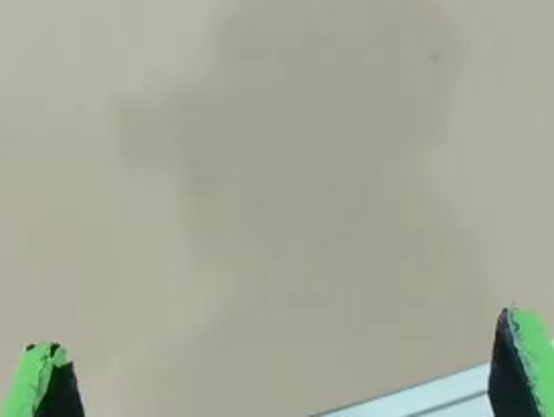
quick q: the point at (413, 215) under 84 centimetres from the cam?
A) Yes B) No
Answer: A) Yes
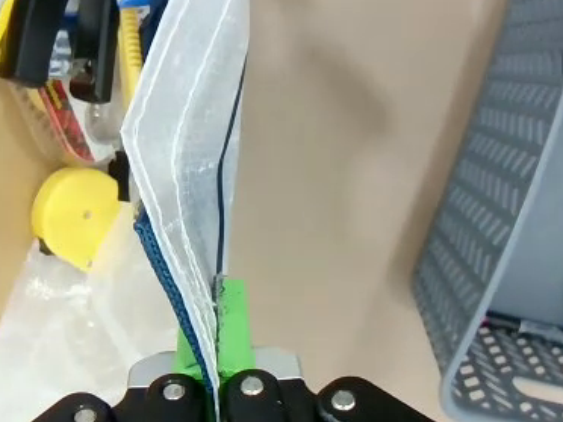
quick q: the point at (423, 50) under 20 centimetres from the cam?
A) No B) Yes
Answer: A) No
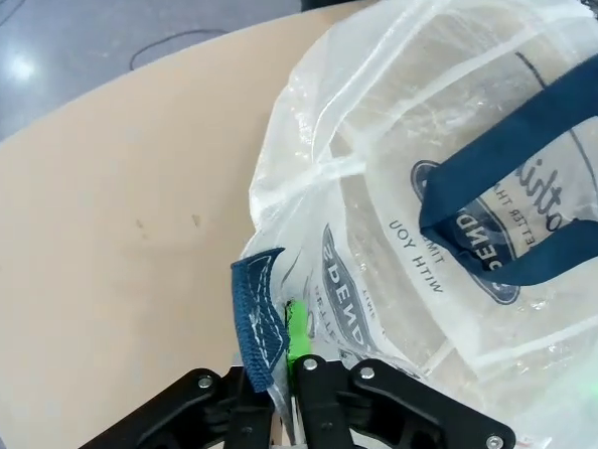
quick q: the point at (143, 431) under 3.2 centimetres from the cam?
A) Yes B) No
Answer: B) No
